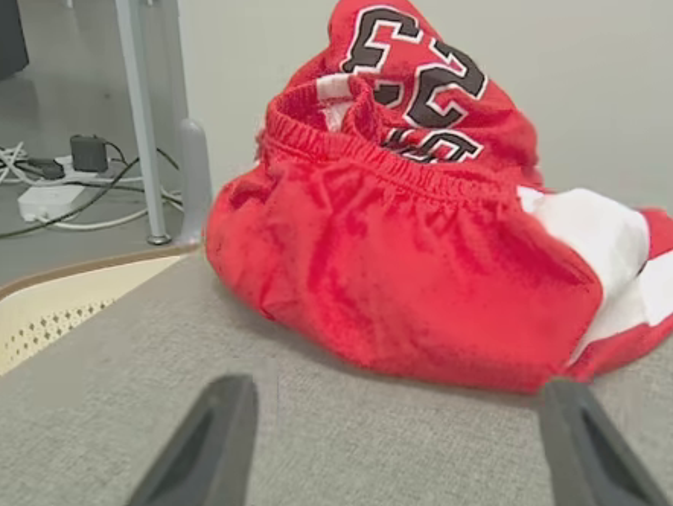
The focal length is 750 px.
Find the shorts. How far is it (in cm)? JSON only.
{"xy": [424, 233], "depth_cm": 30.9}
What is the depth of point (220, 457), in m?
0.09
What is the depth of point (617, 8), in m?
0.72
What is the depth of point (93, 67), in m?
2.06
